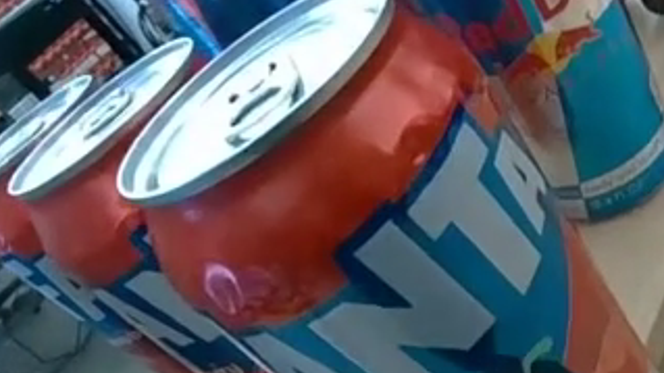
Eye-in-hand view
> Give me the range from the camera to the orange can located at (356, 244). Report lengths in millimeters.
95
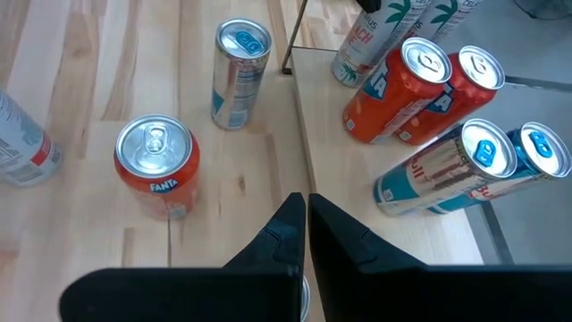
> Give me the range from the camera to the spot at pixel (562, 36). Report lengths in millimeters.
2455
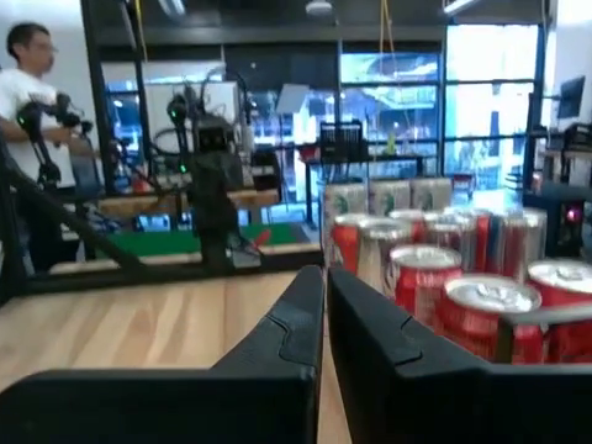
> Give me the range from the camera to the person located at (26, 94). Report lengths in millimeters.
1913
